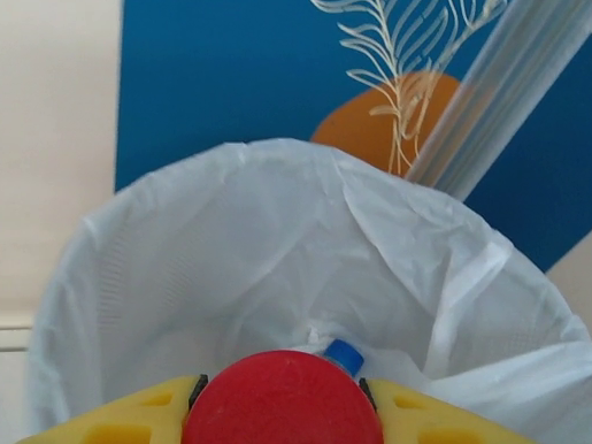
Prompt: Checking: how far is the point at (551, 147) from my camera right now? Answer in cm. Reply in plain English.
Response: The picture puts the point at (551, 147) at a depth of 32.4 cm.

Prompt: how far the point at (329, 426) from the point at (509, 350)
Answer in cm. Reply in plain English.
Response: In the real scene, the point at (329, 426) and the point at (509, 350) are separated by 23.2 cm, point to point.

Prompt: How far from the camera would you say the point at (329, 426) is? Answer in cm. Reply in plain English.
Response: In camera coordinates, the point at (329, 426) has a depth of 6.4 cm.

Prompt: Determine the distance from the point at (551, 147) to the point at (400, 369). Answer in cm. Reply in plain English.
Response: A straight line from the point at (551, 147) to the point at (400, 369) would be 18.7 cm long.

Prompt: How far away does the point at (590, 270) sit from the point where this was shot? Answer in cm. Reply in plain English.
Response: In this image, the depth of the point at (590, 270) is roughly 29.5 cm.

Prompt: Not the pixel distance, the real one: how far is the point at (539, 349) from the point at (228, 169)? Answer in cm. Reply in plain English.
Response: The vector from the point at (539, 349) to the point at (228, 169) has a length of 19.4 cm.

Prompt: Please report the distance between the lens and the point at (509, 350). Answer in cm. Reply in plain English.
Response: Measured from the camera, the point at (509, 350) is 25.9 cm away.

